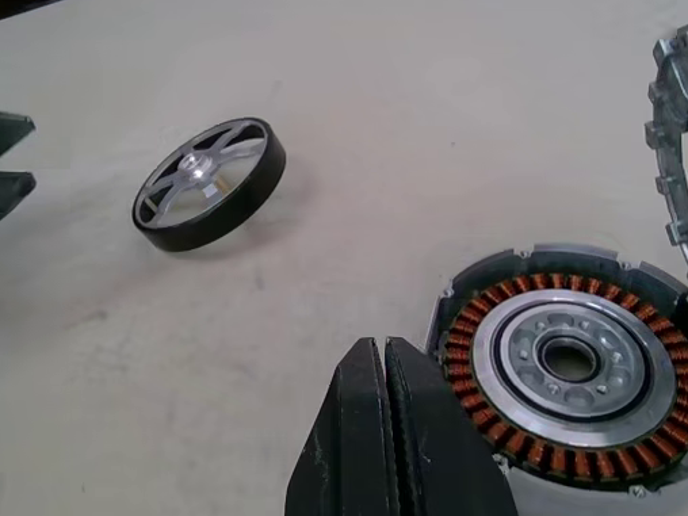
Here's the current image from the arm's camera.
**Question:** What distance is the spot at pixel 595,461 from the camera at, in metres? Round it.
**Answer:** 0.14 m

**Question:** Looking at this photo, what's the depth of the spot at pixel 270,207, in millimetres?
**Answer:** 268 mm

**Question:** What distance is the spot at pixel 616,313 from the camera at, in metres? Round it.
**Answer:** 0.17 m

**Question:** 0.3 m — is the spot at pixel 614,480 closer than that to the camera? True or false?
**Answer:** true

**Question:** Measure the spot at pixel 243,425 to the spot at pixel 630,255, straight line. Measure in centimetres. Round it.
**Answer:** 16 cm

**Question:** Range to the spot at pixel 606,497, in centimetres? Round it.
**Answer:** 13 cm

